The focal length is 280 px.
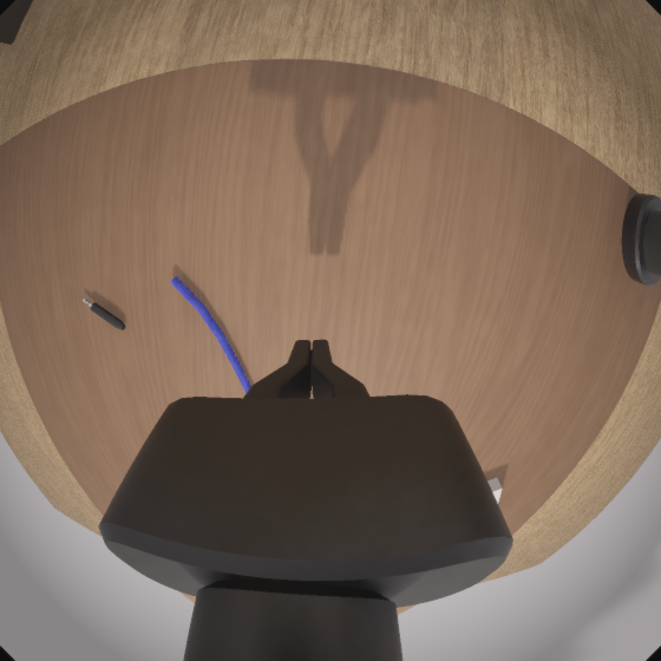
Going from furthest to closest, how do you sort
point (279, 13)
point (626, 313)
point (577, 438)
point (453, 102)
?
point (279, 13), point (577, 438), point (626, 313), point (453, 102)

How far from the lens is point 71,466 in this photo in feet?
0.998

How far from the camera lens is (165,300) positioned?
18.4 cm

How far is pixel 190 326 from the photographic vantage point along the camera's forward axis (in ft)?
0.631

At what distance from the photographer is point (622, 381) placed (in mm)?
211

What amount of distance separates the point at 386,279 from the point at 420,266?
24mm

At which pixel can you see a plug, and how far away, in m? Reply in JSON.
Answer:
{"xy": [105, 315], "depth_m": 0.182}

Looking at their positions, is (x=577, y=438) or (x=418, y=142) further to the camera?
(x=577, y=438)

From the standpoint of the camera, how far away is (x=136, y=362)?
0.207m

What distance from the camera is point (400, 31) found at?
61.6 cm

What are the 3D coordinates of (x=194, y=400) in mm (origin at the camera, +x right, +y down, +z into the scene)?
(-43, 22, 80)

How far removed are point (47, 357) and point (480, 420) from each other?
0.468 m

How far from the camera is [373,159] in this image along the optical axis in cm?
14.7

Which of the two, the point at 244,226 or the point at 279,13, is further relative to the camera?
the point at 279,13

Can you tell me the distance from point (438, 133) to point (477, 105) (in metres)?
0.040

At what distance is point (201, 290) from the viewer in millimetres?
181

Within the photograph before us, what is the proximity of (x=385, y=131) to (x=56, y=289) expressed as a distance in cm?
31.0

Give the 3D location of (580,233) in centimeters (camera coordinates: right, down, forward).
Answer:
(19.8, -7.7, 15.4)
